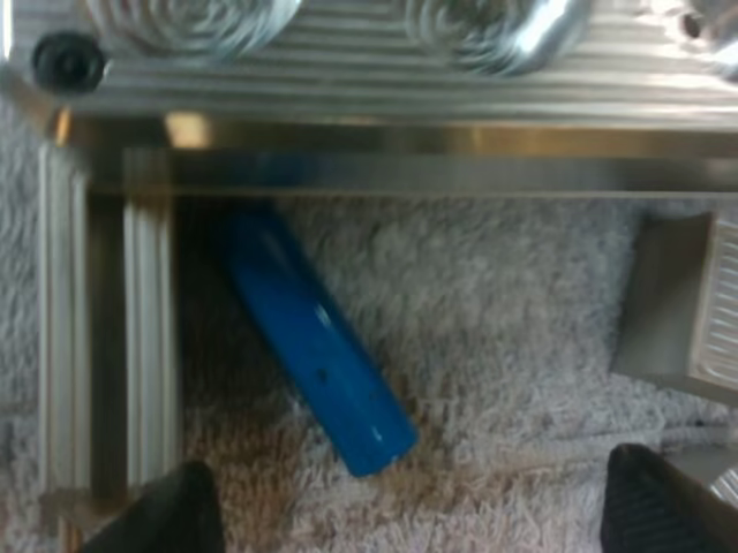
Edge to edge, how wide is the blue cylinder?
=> Approx. 0.016m
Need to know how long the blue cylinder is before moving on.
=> Approx. 0.064m
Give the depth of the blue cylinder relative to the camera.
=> Approx. 0.153m
